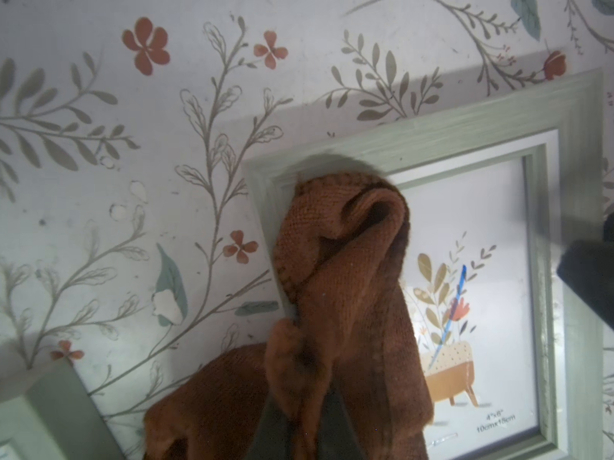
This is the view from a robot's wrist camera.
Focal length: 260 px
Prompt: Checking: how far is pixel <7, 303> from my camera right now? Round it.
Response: 11cm.

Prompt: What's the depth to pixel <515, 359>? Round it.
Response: 14cm.

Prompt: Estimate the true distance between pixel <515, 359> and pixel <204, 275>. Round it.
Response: 17cm.

